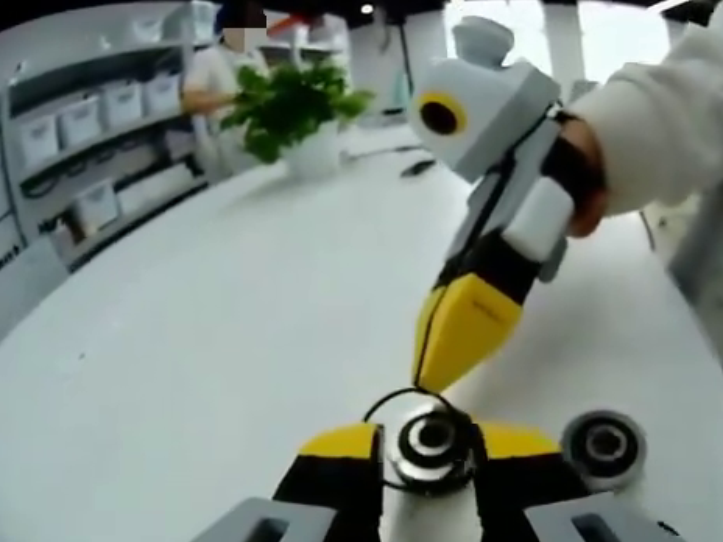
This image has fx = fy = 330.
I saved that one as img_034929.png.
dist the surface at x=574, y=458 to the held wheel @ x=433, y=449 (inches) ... 2.4
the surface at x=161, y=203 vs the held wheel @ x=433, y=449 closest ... held wheel @ x=433, y=449
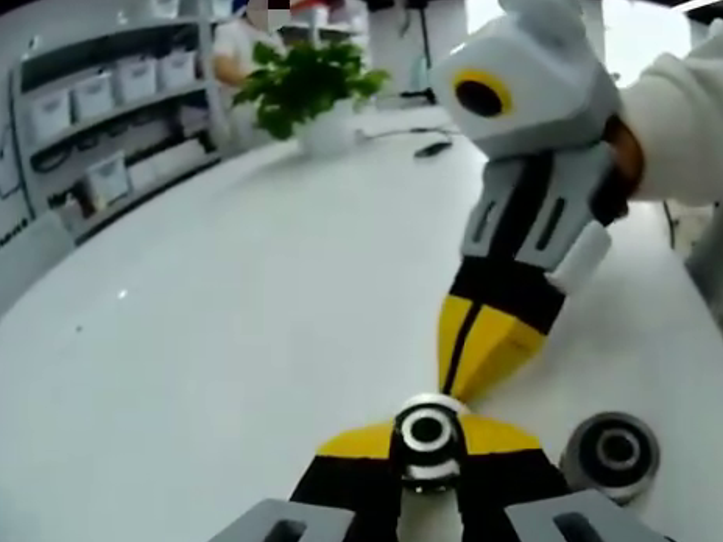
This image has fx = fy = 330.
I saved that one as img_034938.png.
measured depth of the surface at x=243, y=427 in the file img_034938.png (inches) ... 6.2
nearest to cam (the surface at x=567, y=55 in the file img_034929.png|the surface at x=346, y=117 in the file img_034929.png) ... surface at x=346, y=117 in the file img_034929.png
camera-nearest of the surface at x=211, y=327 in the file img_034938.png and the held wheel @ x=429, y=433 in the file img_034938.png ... held wheel @ x=429, y=433 in the file img_034938.png
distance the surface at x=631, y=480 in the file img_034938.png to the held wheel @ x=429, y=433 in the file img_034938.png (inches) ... 3.3
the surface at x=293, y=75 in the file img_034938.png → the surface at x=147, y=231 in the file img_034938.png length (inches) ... 17.1
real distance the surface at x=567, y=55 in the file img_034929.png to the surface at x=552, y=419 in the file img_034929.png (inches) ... 217.2
